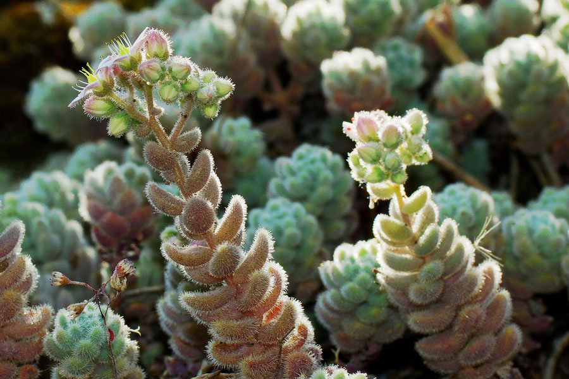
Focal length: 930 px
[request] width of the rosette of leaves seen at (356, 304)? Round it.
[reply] 1cm
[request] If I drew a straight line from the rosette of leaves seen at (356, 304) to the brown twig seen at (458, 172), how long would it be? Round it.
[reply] 5cm
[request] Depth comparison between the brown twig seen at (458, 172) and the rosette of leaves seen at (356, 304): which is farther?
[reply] the brown twig
